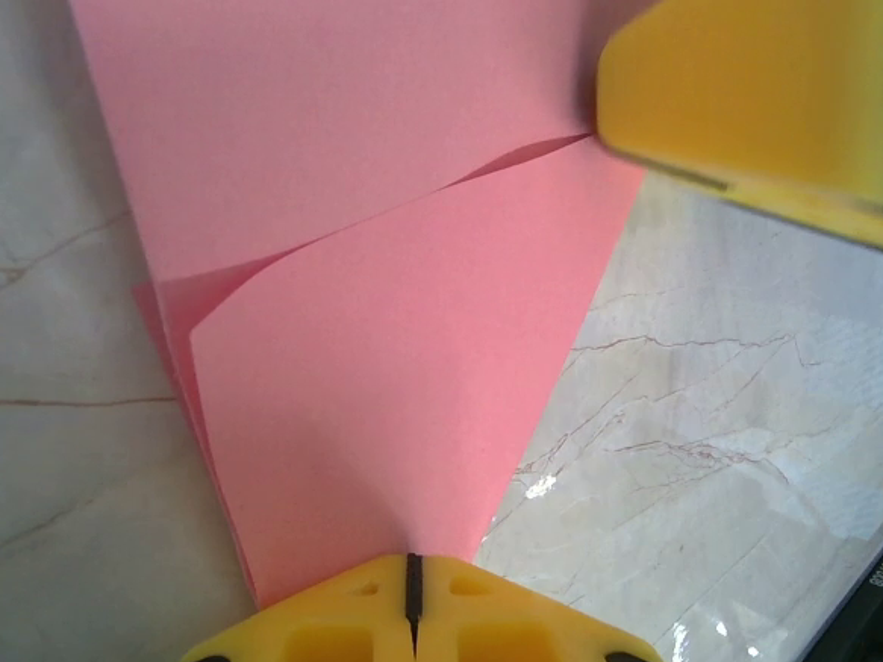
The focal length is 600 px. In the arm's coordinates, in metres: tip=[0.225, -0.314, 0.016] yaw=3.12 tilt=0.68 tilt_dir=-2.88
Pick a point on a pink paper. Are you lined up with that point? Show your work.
Pink paper: at (379, 371)
Going straight down, the gripper lands at: (404, 583)
Gap right in the image ≈ -0.006 m
Gap up in the image ≈ 0.037 m
Image right, in the arm's axes = (cos(yaw), sin(yaw)) = (cos(3.12), sin(3.12)) = (-1.000, 0.022)
Image up, in the arm's axes = (-sin(yaw), cos(yaw)) = (-0.022, -1.000)
Move = gap right × image right + gap up × image up = -0.006 × (-1.000, 0.022) + 0.037 × (-0.022, -1.000) = (0.005, -0.037) m
Target = tip + move = (0.225, -0.314) + (0.005, -0.037) = (0.230, -0.351) m
Distance to move = √(0.005² + (-0.037)²) = 0.037 m
Lined up (within 0.02 m)? 0.037 ≥ 0.02, so no
